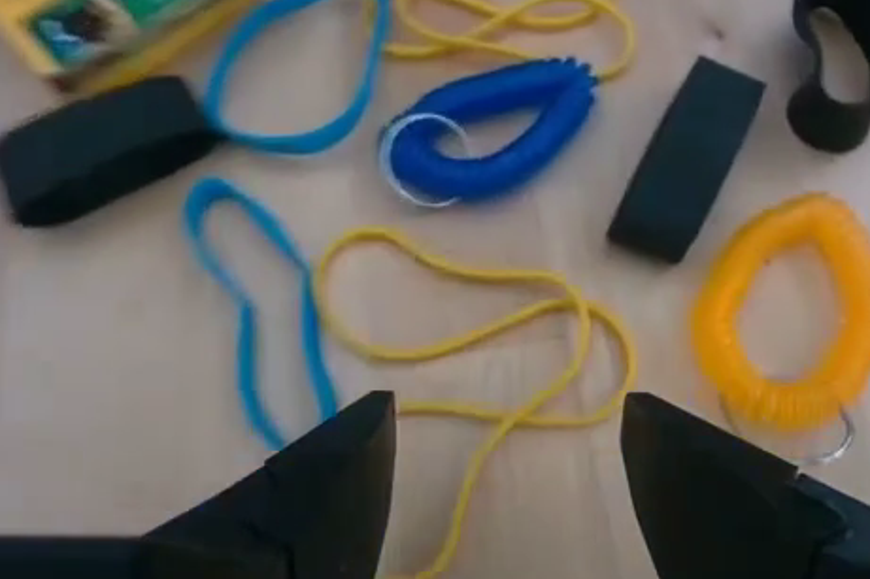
Find the distance between the thin blue coil at (544, 83) and the camera.
It's roughly 166 mm from the lens.
My hand camera: how far up or down to the thin blue coil at (544, 83) from my aim?
Around 57 mm up, I think.
Sideways, where's the thin blue coil at (544, 83) compared to the fingertips?
Looks like 15 mm right.
